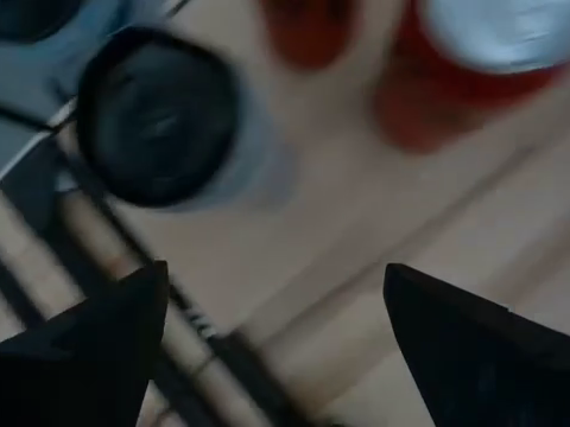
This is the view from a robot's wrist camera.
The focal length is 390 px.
How far from the camera would you say the spot at (172,368) is in mm?

about 295 millimeters

Depth ordering question: the dark-topped can at (156,118) in front of the spot at (400,202) relative to the camera? Reply YES or NO.

YES

How much distance separates the camera from the spot at (347,102) in mm?

about 257 millimeters

In terms of depth, which comes first from the camera: the spot at (335,37) or the spot at (449,267)?

the spot at (335,37)

